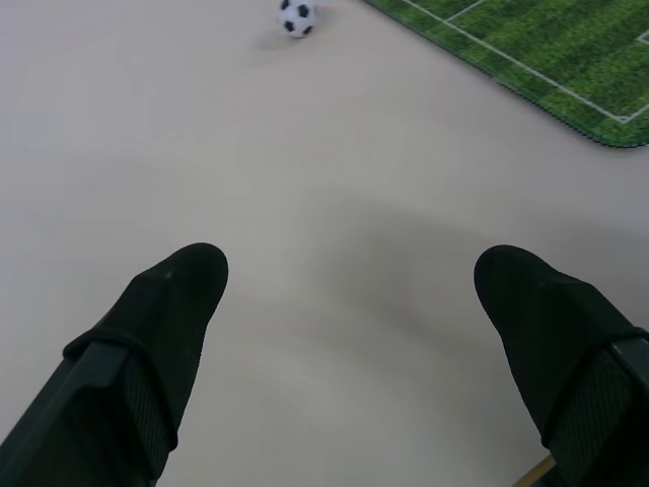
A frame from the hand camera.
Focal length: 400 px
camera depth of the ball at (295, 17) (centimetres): 24.3
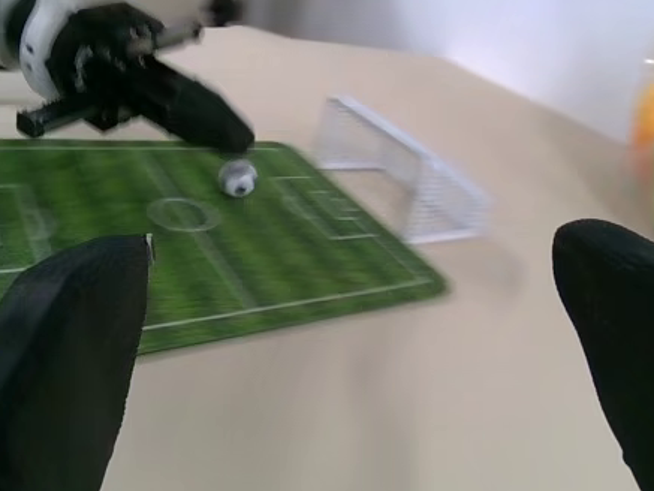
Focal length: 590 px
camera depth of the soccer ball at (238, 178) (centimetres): 35.6
